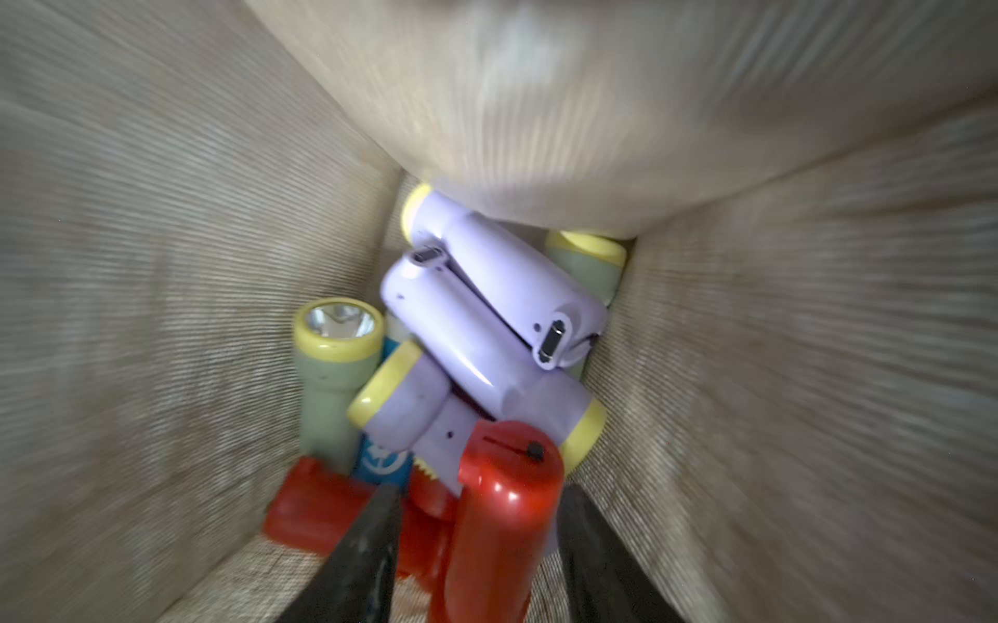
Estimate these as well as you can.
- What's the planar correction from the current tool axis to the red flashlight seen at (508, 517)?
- 0.007 meters to the right, 0.021 meters down
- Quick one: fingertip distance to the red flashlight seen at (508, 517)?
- 0.024 meters
